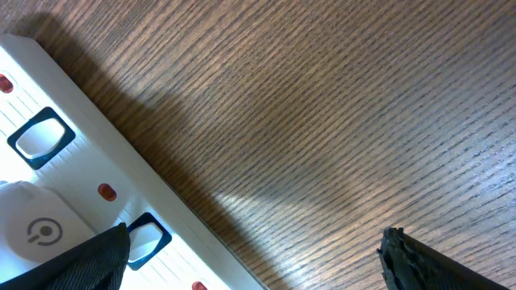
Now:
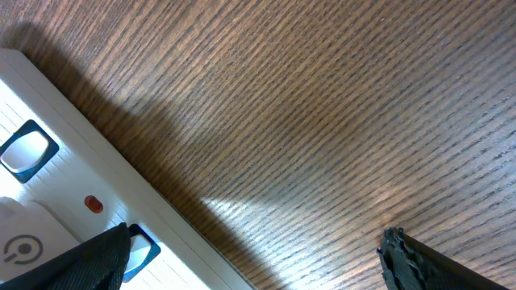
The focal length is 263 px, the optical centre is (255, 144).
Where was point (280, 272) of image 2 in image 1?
[282, 262]
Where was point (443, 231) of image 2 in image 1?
[431, 221]
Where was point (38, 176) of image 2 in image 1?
[51, 163]
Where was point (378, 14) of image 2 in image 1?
[382, 27]
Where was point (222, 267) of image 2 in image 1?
[227, 257]
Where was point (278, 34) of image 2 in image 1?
[294, 39]
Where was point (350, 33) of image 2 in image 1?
[357, 42]
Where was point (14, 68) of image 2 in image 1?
[31, 55]
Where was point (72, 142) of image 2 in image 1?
[88, 131]
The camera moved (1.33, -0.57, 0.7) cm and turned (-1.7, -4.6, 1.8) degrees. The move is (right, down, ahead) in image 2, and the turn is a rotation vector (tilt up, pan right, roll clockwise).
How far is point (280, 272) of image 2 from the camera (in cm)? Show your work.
Same point in image 1: (282, 262)
Lens distortion: small
Without the rotation = (282, 262) rotated by (1.7, 4.6, -1.8) degrees = (307, 253)
Shift in x = 307 - 280 = 27 px
Pixels from centre = 307 - 255 = 52 px
Depth = (focal length · move right - pixels from centre · move ahead) / shift = (263 · 1.33 - 52 · 0.7) / 27 = (349.79 - 36.4) / 27 = 313.39 / 27 = 11.6 cm
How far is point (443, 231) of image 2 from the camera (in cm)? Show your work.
Same point in image 1: (431, 221)
Lens distortion: small
Without the rotation = (431, 221) rotated by (1.7, 4.6, -1.8) degrees = (464, 211)
Shift in x = 464 - 443 = 21 px
Pixels from centre = 464 - 255 = 209 px
Depth = (focal length · move right - pixels from centre · move ahead) / shift = (263 · 1.33 - 209 · 0.7) / 21 = (349.79 - 146.3) / 21 = 203.49 / 21 = 9.7 cm
